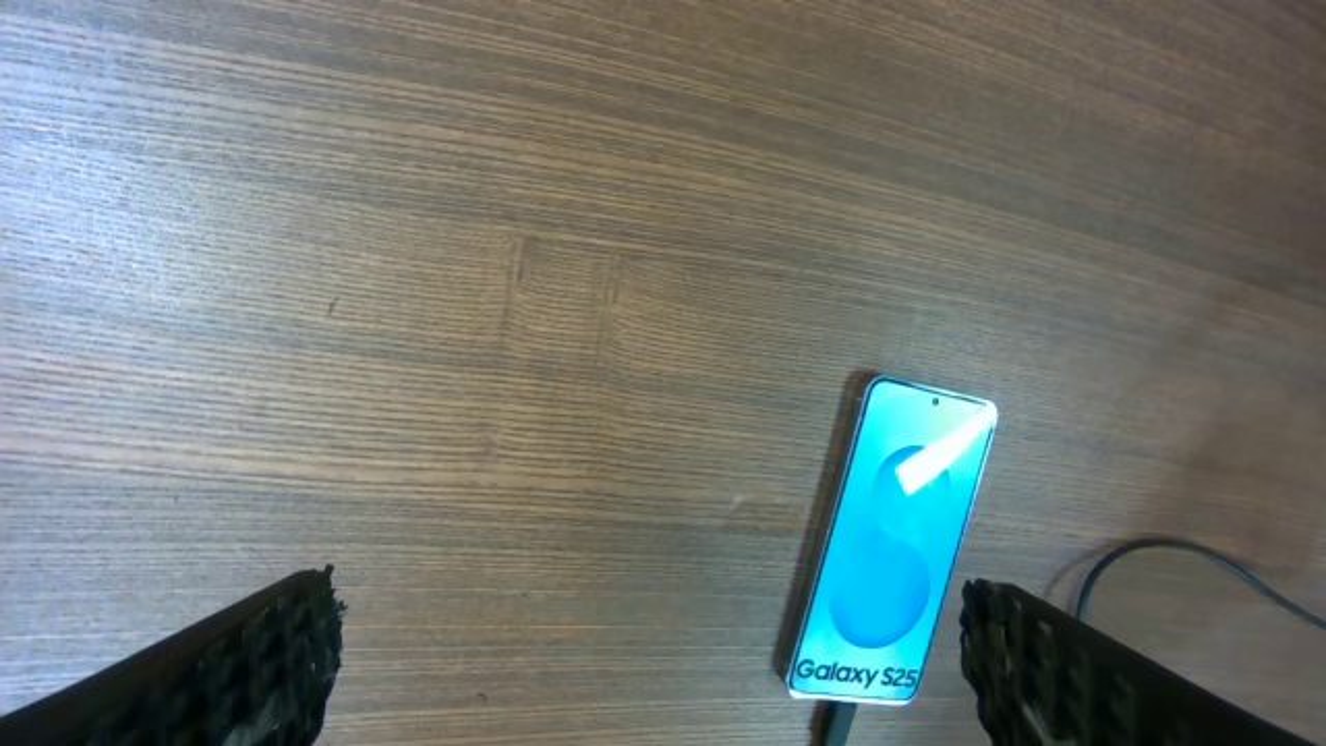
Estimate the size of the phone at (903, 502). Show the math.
Physical size ≈ 14.6 cm
Opposite edges: (848, 700), (935, 388)
Size in pixels = √((935 − 848)² + (700 − 388)²) = 324 px
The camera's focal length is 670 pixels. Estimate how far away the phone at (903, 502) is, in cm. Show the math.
Distance from the camera = focal length × physical size ÷ size in pixels = 670 × 14.6 ÷ 324 = 30.2 cm
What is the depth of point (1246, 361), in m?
0.36
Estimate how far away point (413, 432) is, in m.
0.24
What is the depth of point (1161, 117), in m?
0.32
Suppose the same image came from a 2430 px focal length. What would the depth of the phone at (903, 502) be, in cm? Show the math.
Distance from the camera = focal length × physical size ÷ size in pixels = 2430 × 14.6 ÷ 324 = 109.5 cm
